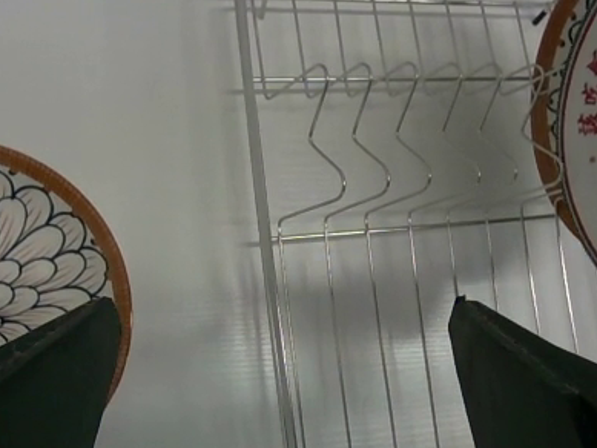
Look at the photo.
In this image, the dish rack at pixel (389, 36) sits on the gripper's right.
The approach-axis offset between the TCP and the dish rack is 32.8 centimeters.
